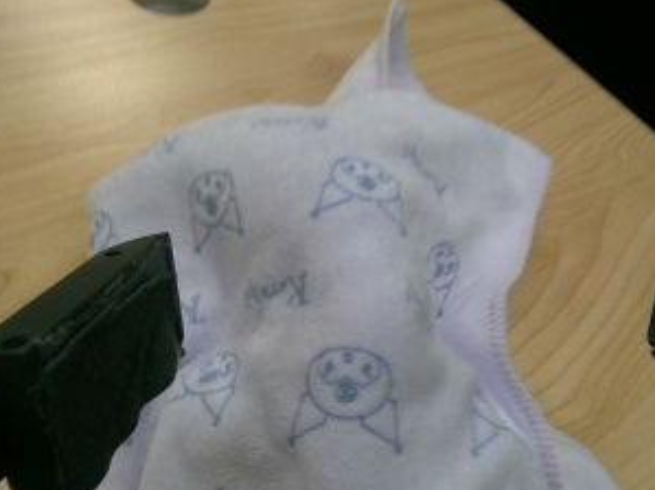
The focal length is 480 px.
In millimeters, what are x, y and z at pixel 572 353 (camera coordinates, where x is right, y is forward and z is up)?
(113, 210, -50)

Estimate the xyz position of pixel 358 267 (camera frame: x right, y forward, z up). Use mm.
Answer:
(9, 134, -6)

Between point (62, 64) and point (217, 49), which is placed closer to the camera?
point (62, 64)

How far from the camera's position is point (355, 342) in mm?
120

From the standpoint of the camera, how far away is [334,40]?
1.027ft

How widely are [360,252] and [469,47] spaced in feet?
0.886

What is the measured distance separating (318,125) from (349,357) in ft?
0.268

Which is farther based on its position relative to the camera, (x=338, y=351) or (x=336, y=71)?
(x=336, y=71)

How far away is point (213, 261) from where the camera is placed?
0.156 meters

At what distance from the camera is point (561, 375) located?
0.203m

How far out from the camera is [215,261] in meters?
0.155

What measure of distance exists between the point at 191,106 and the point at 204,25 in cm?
7.4

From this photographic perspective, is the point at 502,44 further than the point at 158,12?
Yes

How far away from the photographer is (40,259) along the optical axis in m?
0.195

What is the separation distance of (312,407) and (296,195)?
58 millimetres

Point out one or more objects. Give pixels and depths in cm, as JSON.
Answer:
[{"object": "cloth", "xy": [340, 298], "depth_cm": 13.1}]

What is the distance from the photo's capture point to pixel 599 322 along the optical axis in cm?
22.2

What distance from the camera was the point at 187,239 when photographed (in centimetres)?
16.4
